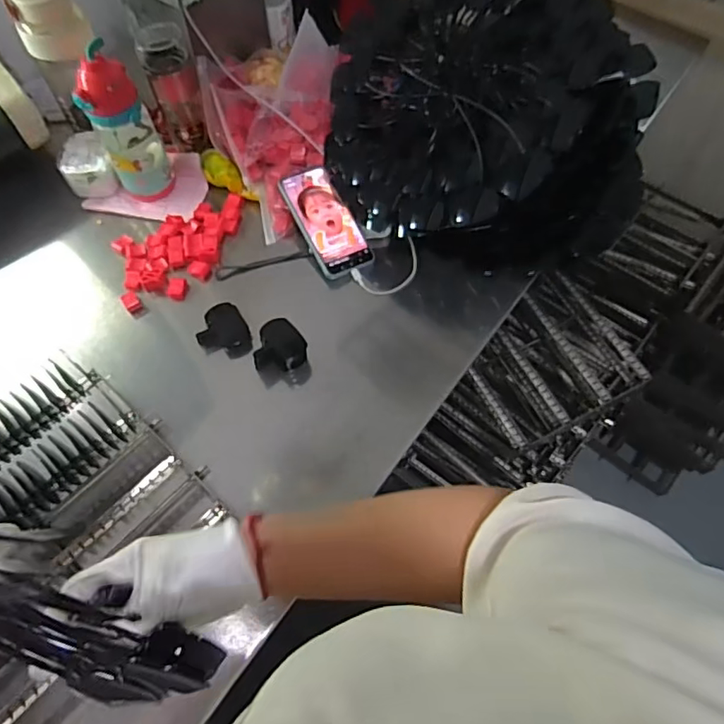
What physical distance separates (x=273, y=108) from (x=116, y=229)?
0.296 meters

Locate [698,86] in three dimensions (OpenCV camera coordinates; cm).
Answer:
(67.3, -55.2, 110.9)

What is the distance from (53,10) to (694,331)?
120.3 cm

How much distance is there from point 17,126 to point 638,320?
120.2 cm

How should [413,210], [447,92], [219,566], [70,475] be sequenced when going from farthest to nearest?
[413,210], [447,92], [70,475], [219,566]

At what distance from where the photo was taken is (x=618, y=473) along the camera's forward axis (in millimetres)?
1475

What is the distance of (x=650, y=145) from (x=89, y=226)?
1.148 m

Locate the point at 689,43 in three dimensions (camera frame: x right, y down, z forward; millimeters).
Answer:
(566, -551, 956)

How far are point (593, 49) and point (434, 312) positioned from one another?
1.255 ft

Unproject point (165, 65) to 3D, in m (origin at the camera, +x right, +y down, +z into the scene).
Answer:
(-0.261, -0.394, 0.736)

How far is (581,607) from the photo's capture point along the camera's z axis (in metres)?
0.248

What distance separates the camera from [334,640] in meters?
0.334

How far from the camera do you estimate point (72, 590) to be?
0.383 meters

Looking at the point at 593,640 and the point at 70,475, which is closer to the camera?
the point at 593,640

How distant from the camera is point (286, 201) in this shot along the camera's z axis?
30.13 inches

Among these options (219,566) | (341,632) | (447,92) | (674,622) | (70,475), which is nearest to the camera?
(674,622)

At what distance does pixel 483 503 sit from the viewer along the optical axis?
0.402 metres

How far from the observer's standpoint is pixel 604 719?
7.79 inches

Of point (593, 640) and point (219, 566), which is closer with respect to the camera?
point (593, 640)

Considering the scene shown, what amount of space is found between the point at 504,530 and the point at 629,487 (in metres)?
1.288

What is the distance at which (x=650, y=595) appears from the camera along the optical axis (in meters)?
0.233

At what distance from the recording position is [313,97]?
32.44 inches

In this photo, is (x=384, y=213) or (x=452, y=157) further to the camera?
(x=384, y=213)
